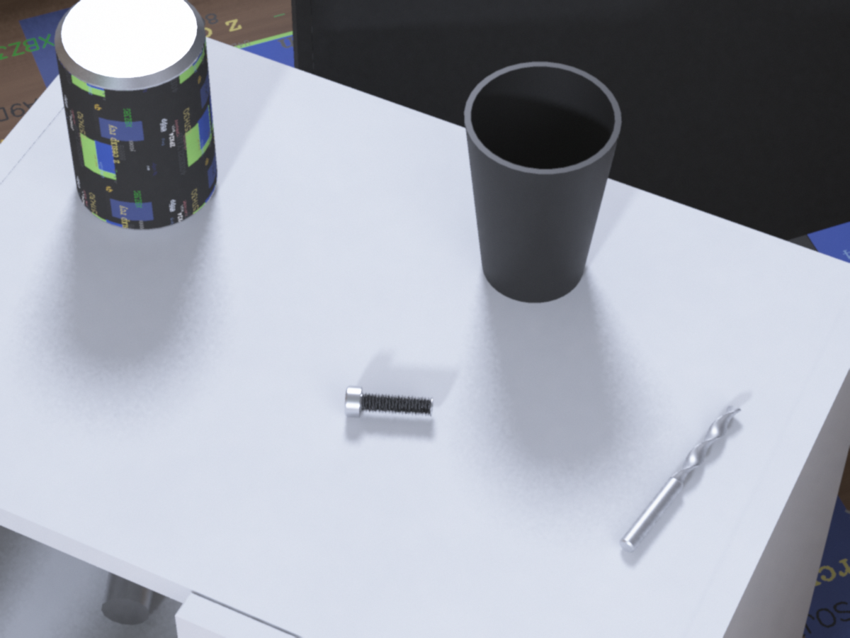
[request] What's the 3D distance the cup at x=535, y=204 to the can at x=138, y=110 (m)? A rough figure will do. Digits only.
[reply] 0.2
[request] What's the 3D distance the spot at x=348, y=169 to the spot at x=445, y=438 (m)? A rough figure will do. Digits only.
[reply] 0.2
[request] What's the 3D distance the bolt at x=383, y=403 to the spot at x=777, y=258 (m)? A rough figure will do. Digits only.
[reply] 0.2
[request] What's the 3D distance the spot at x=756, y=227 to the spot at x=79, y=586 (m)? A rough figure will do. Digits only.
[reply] 0.6
